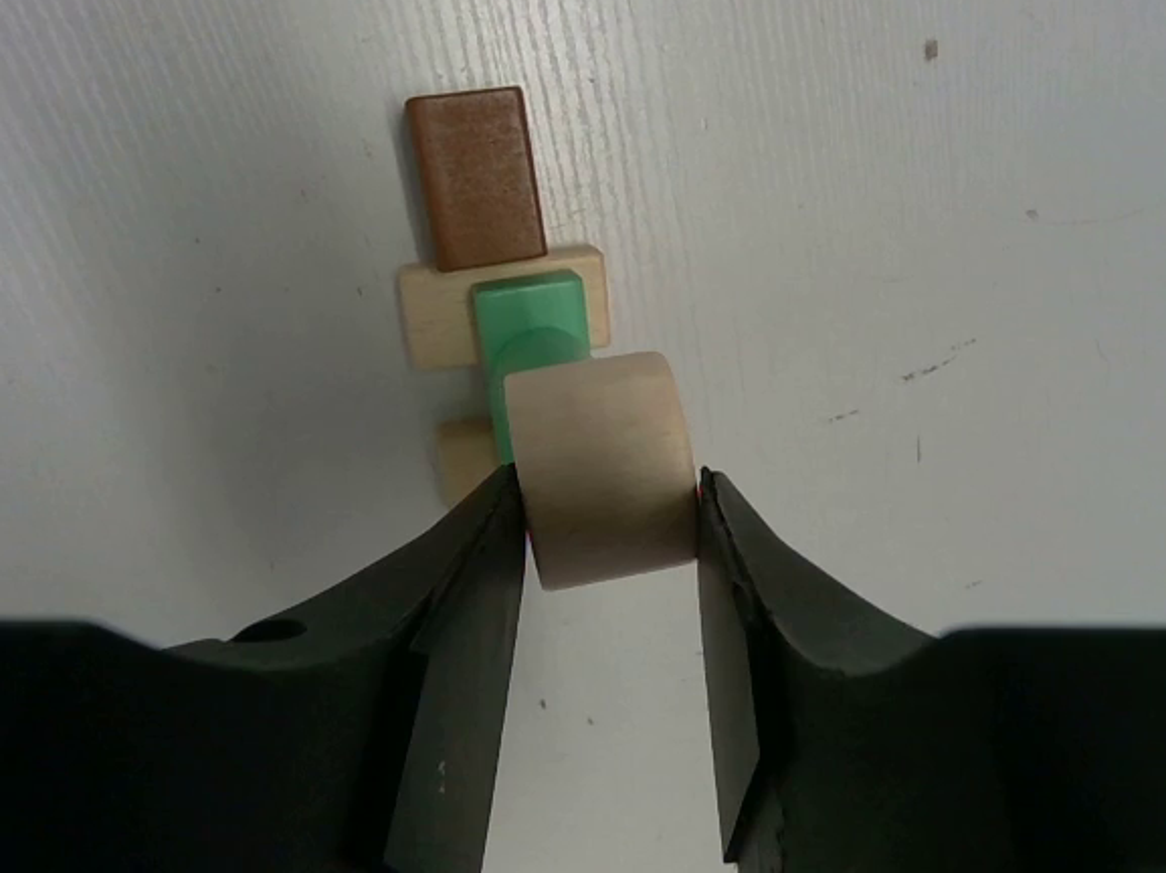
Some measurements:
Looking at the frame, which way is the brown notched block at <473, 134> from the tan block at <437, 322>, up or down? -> up
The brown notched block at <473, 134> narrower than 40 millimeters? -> yes
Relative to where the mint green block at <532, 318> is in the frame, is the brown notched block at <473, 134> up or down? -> up
